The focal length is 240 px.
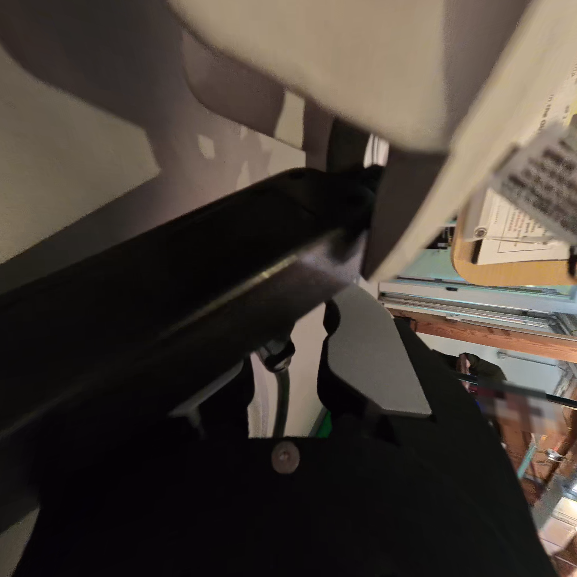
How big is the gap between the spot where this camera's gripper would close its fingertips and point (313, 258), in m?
0.09

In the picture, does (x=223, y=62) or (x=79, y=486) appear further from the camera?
(x=223, y=62)

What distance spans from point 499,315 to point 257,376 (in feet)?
16.79

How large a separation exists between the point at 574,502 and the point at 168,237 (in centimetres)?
548.2

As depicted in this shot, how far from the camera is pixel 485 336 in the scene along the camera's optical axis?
250.2 centimetres

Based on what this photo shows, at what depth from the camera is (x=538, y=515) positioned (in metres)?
3.56

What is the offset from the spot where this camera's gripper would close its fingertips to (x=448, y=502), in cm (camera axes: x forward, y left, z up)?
(-10.1, -3.0, -4.5)

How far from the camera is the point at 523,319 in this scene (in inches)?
148.06

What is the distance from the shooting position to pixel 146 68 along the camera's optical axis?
8.8cm

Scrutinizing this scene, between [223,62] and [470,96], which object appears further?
[223,62]

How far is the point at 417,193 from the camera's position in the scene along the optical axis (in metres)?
0.05

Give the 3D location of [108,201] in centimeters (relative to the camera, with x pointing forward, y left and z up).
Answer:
(8.4, 6.2, 3.0)

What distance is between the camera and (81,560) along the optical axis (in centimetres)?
3.8

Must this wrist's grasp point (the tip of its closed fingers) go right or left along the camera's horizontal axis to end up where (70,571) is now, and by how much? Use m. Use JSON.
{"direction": "left", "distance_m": 0.032}

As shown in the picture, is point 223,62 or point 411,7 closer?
point 411,7

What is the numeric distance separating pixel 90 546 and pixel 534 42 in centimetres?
9.7

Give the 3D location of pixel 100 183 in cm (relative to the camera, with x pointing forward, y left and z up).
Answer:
(8.1, 6.3, 3.5)

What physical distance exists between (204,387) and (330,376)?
3.6 cm

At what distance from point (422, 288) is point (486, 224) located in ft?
13.59

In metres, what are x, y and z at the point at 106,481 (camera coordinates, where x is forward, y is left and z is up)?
(0.050, 0.038, -0.040)

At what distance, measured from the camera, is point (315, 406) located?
0.29m

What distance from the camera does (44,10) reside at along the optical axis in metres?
0.07

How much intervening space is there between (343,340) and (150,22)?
0.13 metres

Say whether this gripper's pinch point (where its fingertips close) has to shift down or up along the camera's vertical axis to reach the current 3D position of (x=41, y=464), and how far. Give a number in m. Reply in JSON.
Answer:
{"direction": "down", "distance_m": 0.037}

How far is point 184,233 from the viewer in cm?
6.0
